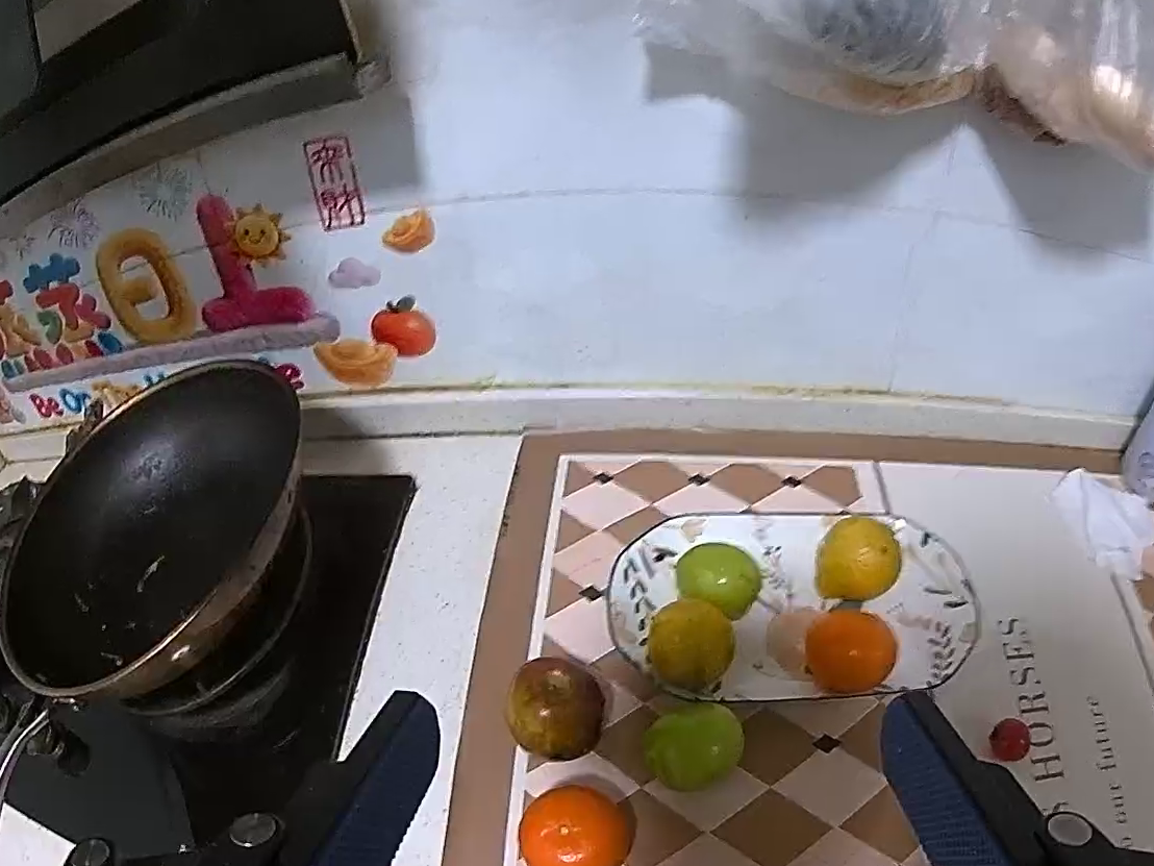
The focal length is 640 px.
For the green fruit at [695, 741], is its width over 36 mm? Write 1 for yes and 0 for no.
1
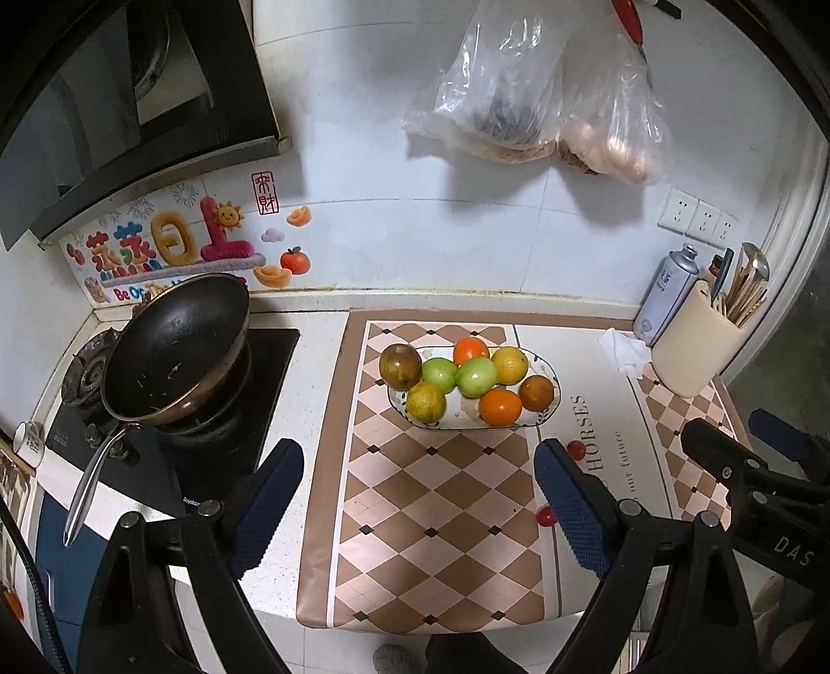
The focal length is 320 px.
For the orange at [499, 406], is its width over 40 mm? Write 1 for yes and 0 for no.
1
